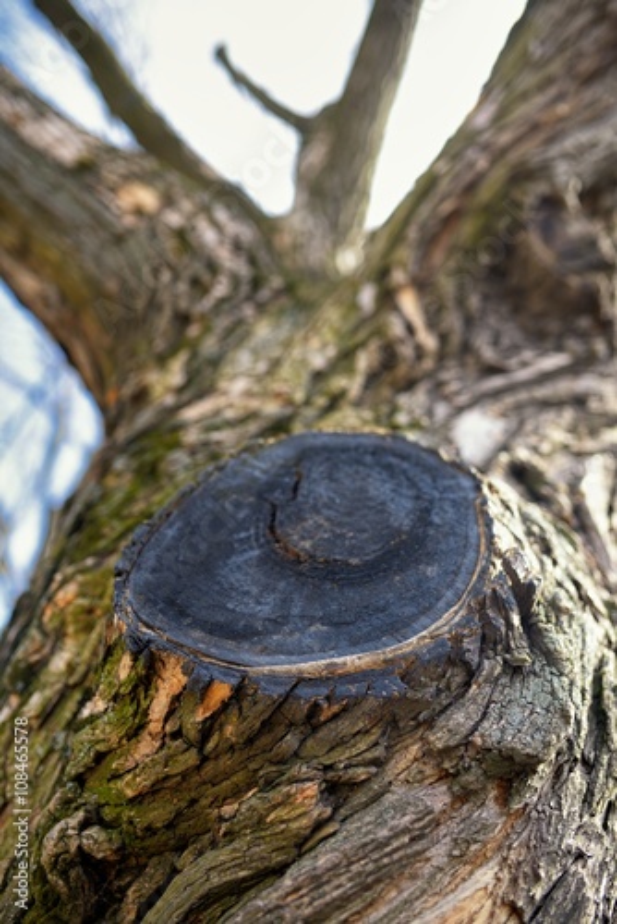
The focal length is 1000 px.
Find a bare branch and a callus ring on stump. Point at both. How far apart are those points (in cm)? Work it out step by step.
Bare branch: pixel (261, 95), depth ~ 152.1 cm
Callus ring on stump: pixel (309, 559), depth ~ 53.1 cm
Gap across the image ~ 61.6 cm
Depth gap = 152.1 - 53.1 = 99.0 cm
Distance = sqrt(gap across the image**2 + depth gap**2) = sqrt(61.6**2 + 99.0**2) = 116.6 cm
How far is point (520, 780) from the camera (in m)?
0.48
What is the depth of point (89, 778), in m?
0.51
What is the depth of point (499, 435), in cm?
74.1
